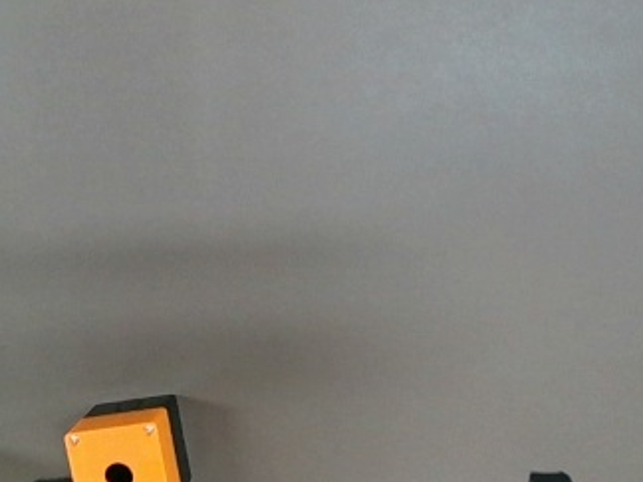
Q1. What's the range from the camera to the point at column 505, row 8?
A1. about 0.583 meters

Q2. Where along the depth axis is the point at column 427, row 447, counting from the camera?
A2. about 0.643 meters

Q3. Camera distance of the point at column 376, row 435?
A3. about 0.644 meters

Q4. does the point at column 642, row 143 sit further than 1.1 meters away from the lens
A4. no

